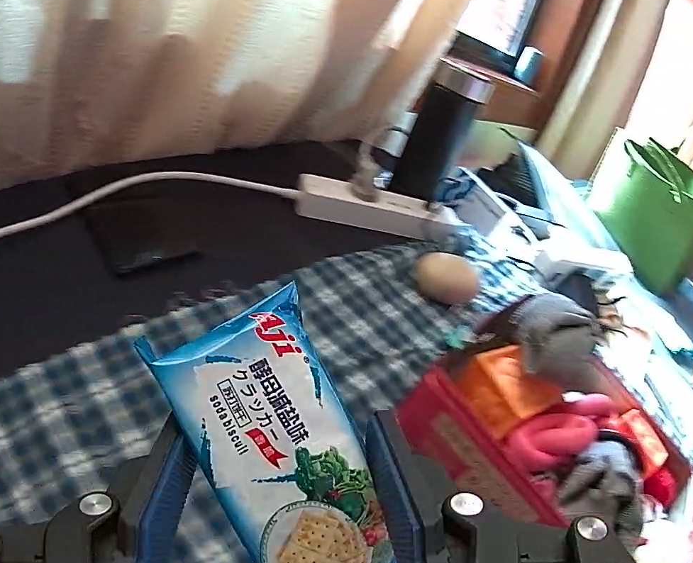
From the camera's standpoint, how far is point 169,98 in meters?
0.384

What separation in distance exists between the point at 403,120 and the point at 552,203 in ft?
1.168

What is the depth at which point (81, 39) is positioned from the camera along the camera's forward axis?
289 mm

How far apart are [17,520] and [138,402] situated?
103 millimetres

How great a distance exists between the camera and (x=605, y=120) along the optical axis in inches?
42.77

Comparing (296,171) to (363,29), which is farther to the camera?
(296,171)

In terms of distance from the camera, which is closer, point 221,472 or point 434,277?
point 221,472

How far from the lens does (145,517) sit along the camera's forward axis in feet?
0.214

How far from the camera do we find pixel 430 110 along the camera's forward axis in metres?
0.462

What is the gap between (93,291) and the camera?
0.909 feet

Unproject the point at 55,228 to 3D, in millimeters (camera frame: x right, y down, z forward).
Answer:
(-243, -49, 309)

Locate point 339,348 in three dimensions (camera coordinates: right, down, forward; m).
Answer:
(-0.005, 0.049, 0.319)

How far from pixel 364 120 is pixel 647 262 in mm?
658

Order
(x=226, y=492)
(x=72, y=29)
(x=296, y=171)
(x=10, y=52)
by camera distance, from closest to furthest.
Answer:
(x=226, y=492)
(x=10, y=52)
(x=72, y=29)
(x=296, y=171)

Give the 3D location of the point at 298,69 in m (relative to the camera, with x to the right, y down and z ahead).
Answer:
(-0.043, -0.220, 0.414)

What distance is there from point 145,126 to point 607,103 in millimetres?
1254

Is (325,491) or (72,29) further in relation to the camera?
(72,29)

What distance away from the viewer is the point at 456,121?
1.515ft

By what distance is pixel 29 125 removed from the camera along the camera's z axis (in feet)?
0.957

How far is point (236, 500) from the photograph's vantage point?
93 millimetres

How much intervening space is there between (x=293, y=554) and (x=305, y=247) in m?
0.326

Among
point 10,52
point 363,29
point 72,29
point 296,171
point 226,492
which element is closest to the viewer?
point 226,492

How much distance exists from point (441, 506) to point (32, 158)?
16.98 inches
